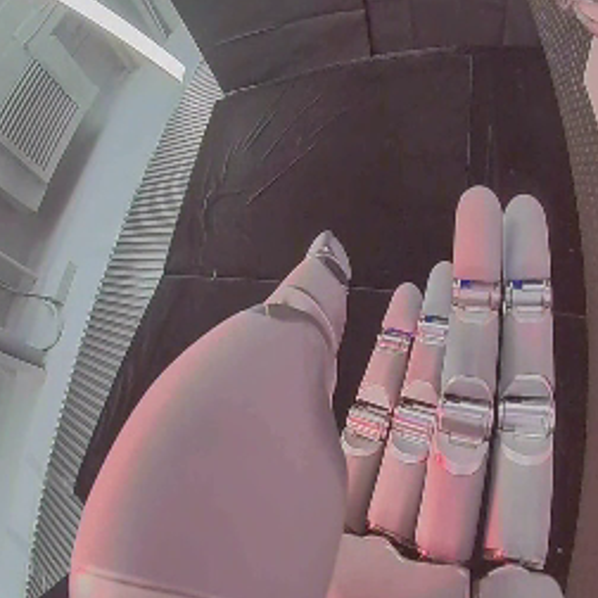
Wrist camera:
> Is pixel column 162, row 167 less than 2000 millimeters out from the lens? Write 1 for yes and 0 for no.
1
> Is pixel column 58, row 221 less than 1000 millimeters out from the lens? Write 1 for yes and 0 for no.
0
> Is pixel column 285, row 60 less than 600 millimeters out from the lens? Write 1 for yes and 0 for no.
0
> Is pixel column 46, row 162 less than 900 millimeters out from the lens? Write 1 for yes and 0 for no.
0
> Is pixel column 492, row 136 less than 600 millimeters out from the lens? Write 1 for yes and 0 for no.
0
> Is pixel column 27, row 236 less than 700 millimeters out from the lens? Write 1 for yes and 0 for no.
0
